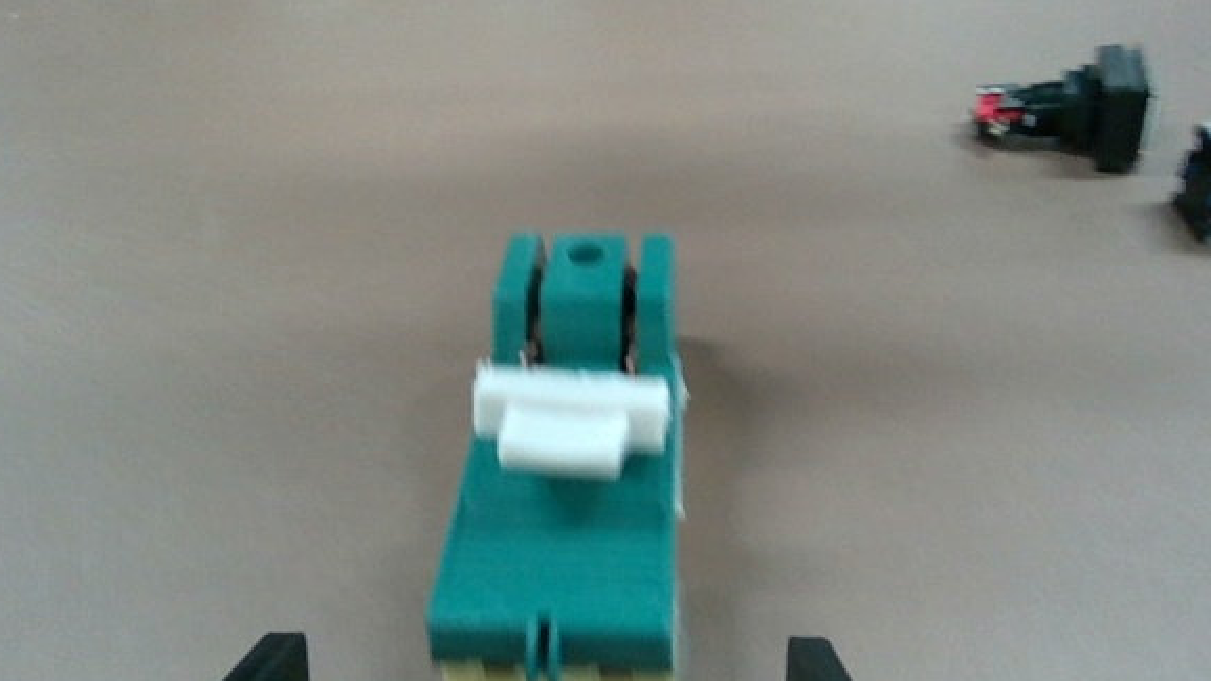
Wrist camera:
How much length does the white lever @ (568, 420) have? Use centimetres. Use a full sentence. In the real world, the longest dimension of the white lever @ (568, 420) is about 3.9 centimetres.
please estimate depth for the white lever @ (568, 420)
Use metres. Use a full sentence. The estimated depth of the white lever @ (568, 420) from the camera is 0.157 metres.
